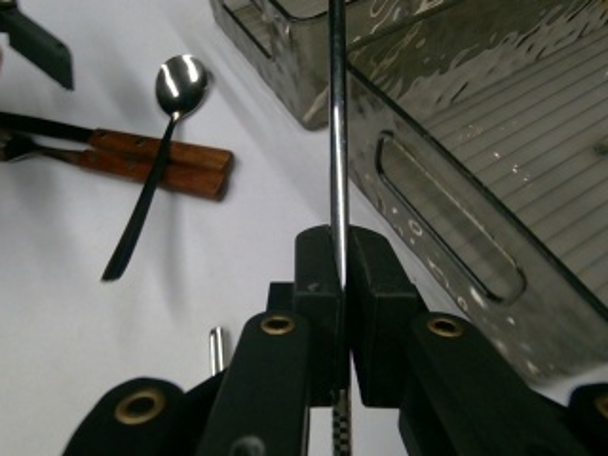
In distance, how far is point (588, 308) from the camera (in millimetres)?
120

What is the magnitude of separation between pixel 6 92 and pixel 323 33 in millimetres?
255

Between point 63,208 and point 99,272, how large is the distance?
0.181 feet

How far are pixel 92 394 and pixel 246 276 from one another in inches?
3.51

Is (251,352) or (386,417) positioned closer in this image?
(251,352)

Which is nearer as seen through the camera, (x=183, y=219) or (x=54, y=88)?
(x=183, y=219)

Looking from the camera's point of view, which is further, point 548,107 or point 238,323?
point 548,107

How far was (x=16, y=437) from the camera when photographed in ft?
0.595

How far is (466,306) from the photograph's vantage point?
18.7cm

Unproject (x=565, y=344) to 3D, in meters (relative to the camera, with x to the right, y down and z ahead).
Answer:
(0.087, 0.039, 0.139)

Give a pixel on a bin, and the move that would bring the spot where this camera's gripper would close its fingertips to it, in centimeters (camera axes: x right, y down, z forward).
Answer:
[462, 247], offset (5.7, 0.1, 5.4)

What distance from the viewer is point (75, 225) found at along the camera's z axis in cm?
23.8

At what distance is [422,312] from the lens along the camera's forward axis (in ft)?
0.247

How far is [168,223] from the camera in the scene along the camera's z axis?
234mm

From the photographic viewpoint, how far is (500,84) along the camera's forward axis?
26.6 centimetres

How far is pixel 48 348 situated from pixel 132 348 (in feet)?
0.144

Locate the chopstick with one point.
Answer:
[337, 143]

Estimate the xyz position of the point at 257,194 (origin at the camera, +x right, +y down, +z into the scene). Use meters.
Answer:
(-0.027, -0.019, 0.239)

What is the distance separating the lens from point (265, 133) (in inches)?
10.34
